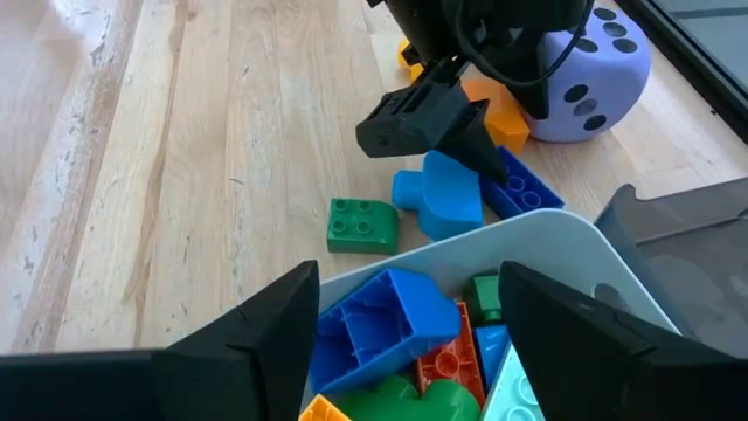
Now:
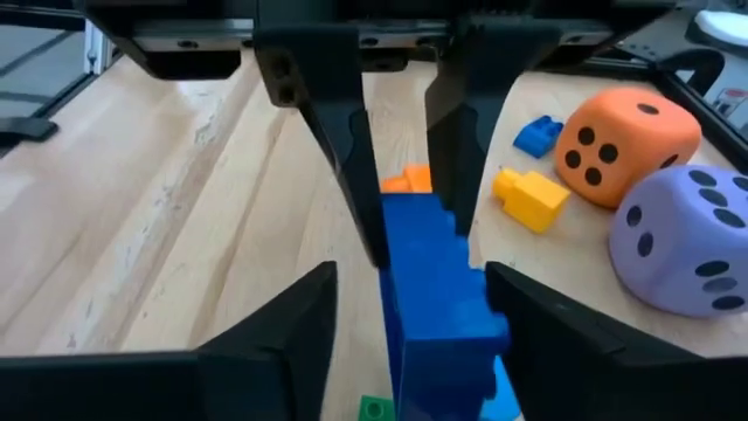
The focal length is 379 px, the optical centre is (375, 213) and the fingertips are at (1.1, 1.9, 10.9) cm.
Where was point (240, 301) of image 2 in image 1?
[179, 201]
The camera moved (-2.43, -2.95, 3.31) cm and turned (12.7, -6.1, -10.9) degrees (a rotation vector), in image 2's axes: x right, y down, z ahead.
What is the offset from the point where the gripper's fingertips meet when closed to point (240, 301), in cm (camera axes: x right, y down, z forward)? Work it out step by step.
Match in image 1: (179, 201)
Lens distortion: small
Without the rotation = (179, 201) rotated by (-12.7, 6.1, 10.9) degrees = (224, 252)
Disparity in y = 252 − 301 = -49 px
Pixels from centre = 252 − 213 = 39 px
Depth = (focal length × move down − pixels from centre × move ahead) ÷ disparity = (379 × (-2.95) − 39 × 3.31) ÷ (-49) = (-1118.05 − 129.09) ÷ (-49) = -1247.14 ÷ (-49) = 25.5 cm
Right of the camera = (x − centre x) × depth ÷ focal length = (240 − 375) × 25.5 ÷ 379 = -9.1 cm
Down from the camera = (y − centre y) × depth ÷ focal length = (301 − 213) × 25.5 ÷ 379 = 5.9 cm
From the fingertips = (right, down, depth) − fingertips = (-9.1, 5.9, 25.5) − (1.1, 1.9, 10.9) = (-10.2, 4.0, 14.6) cm
Between the fingers? no
